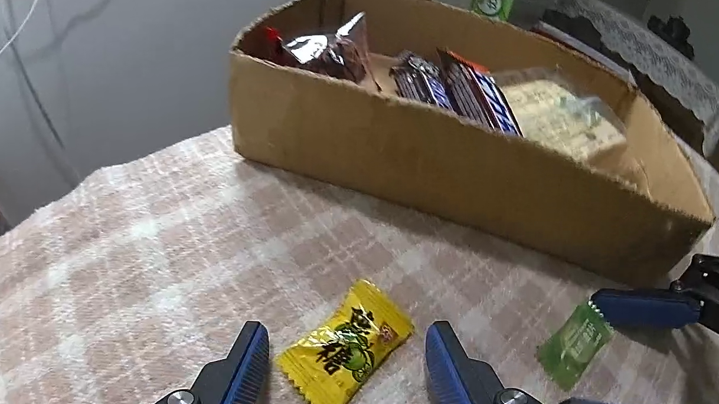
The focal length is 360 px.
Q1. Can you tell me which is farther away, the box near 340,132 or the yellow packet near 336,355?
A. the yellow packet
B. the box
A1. B

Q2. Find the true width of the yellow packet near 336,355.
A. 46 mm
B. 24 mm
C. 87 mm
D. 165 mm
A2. B

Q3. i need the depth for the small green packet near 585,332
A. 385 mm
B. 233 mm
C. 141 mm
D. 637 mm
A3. C

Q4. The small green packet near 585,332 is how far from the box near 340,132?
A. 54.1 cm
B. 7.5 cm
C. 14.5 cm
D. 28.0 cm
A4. C

